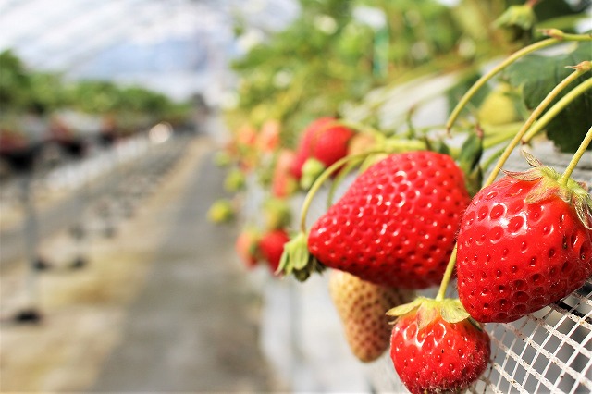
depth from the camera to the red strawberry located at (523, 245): 0.219 metres.
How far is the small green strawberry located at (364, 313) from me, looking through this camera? 0.315 metres.
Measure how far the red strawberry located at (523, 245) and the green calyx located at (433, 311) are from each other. 0.031 metres.
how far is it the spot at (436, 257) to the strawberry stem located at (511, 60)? 0.056 metres.
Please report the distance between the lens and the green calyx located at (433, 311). 0.239 metres.
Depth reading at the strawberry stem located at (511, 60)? 0.248 metres.
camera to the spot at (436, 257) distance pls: 0.266 metres.
